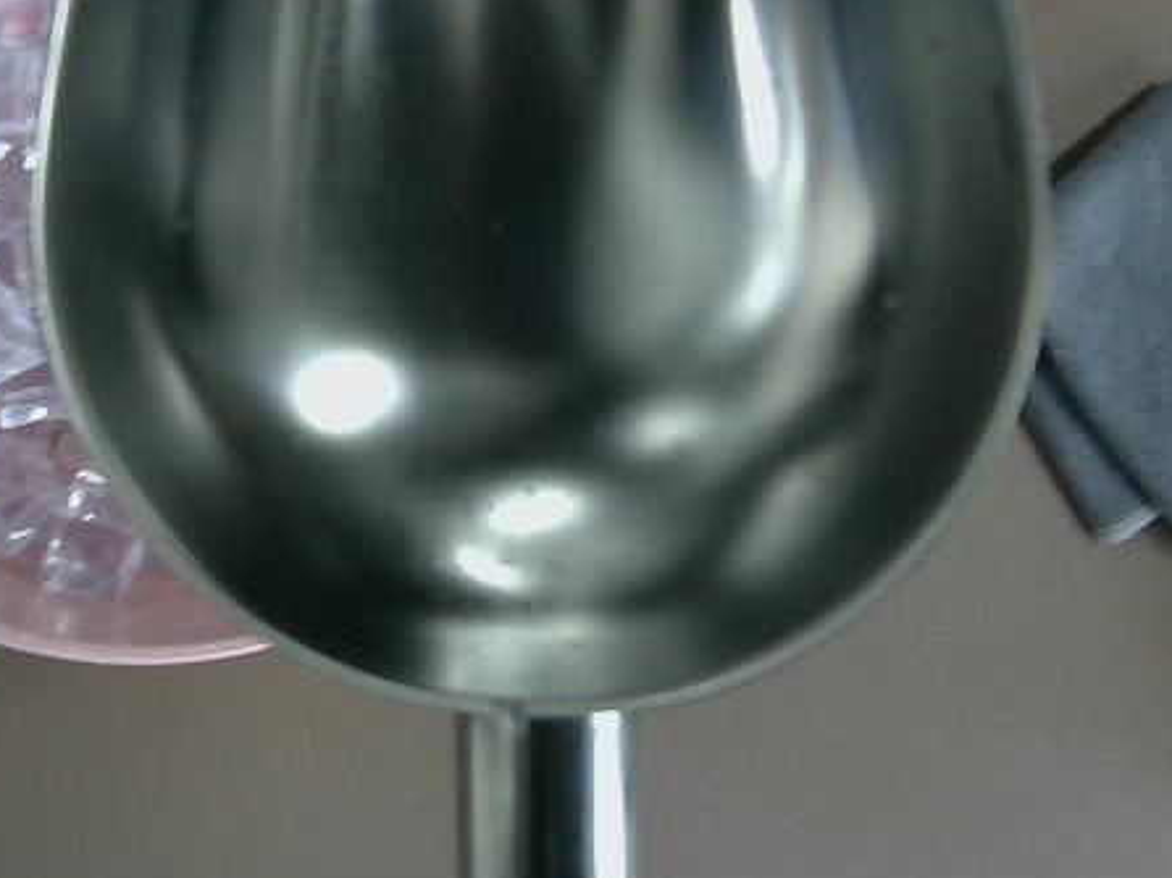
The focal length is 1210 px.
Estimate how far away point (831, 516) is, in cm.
12.8
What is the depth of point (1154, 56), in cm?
41.4
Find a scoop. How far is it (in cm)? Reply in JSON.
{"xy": [540, 258], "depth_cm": 13.6}
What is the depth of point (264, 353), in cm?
12.9
